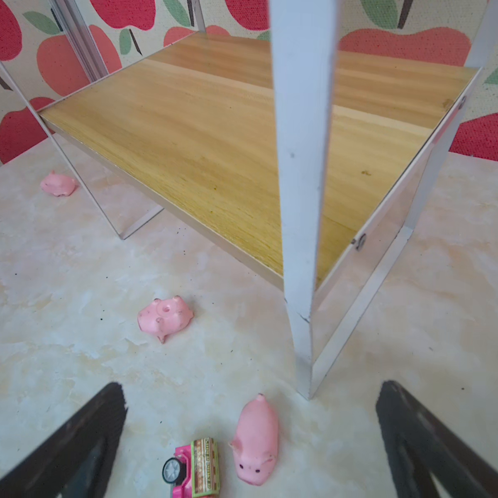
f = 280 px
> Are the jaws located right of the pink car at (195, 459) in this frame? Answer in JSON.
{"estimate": true}
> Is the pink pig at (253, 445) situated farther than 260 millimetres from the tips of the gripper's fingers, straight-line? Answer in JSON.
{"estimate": false}
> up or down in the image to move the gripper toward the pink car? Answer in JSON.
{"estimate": "down"}
